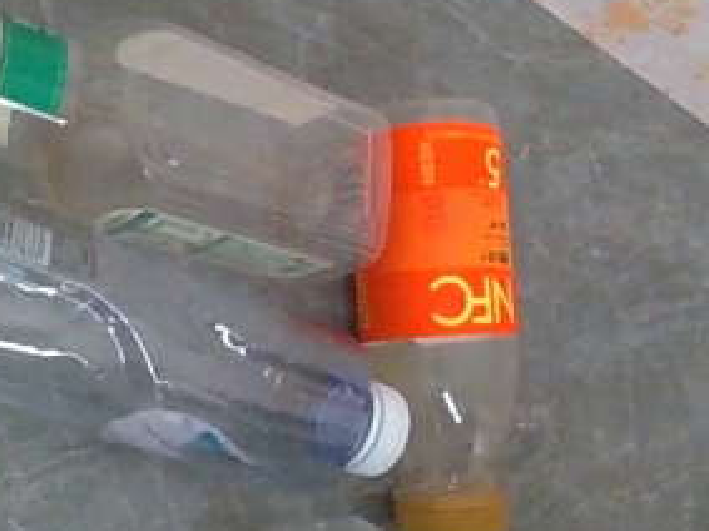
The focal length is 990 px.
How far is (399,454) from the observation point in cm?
33.1

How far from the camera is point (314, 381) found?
0.301m

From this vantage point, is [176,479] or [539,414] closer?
[176,479]

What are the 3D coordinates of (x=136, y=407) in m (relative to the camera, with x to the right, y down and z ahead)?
(-0.061, 0.039, 0.271)

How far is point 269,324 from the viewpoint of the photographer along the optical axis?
299 mm

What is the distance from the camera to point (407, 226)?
0.346 metres

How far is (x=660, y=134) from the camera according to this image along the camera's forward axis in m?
0.560

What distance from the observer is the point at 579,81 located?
1.705 feet

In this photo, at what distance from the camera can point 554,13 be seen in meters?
0.519

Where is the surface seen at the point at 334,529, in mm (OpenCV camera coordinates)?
(-7, 95, 351)

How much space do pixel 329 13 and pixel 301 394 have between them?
0.592 feet

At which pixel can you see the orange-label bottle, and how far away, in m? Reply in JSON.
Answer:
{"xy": [439, 266], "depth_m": 0.342}

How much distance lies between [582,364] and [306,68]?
7.62 inches

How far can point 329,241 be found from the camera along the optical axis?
12.52 inches

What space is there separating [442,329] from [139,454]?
0.110 m

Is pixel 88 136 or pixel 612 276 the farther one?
pixel 612 276

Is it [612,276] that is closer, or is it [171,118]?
[171,118]

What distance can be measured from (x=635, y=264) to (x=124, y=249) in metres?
0.321
